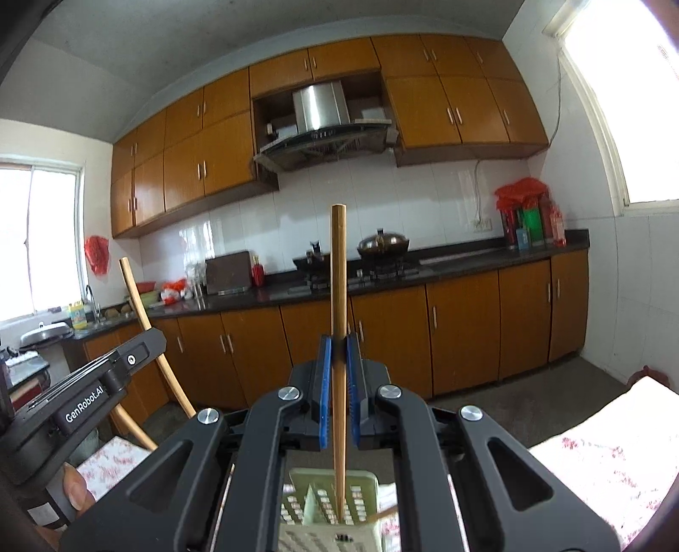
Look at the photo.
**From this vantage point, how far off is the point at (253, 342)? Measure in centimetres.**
I'd estimate 139.8cm.

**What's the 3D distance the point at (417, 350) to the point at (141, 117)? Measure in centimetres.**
About 297.8cm apart.

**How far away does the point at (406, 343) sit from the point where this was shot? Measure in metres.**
Depth: 1.299m.

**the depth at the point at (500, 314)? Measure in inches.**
Close to 47.8in.

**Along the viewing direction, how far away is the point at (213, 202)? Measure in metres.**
1.752m, roughly.

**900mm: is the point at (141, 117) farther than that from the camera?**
Yes

